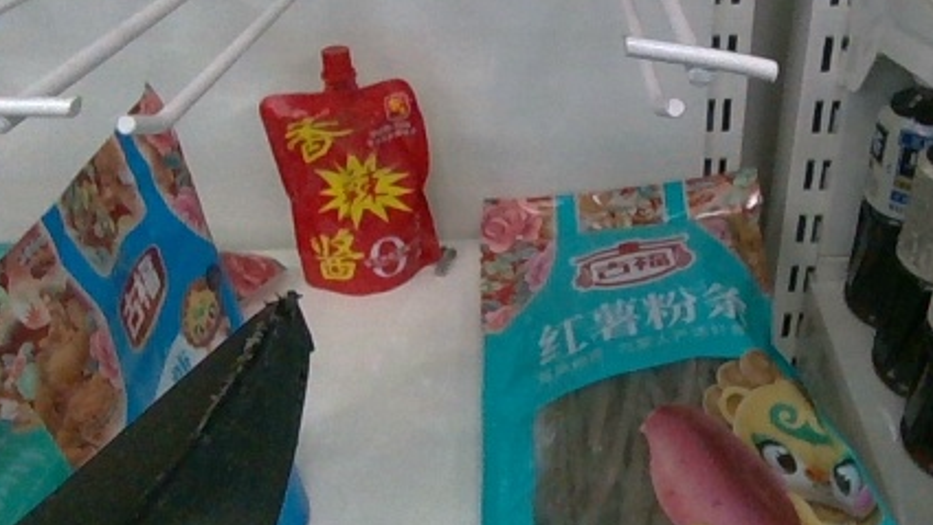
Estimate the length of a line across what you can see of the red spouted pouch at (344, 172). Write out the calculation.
True size ≈ 9.3 cm
Edge pixels: (285, 188), (427, 150)
Size in the image = √((427 - 285)² + (188 - 150)²) = 147 px
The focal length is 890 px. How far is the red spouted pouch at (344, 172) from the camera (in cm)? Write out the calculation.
Depth = focal length · true size / size in the image = 890 · 9.3 / 147 = 56.3 cm
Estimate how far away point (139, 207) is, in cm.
36.1
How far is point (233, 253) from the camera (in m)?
0.59
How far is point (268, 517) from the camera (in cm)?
8.8
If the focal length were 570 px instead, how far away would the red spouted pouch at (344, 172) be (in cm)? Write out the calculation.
Depth = focal length · true size / size in the image = 570 · 9.3 / 147 = 36.1 cm
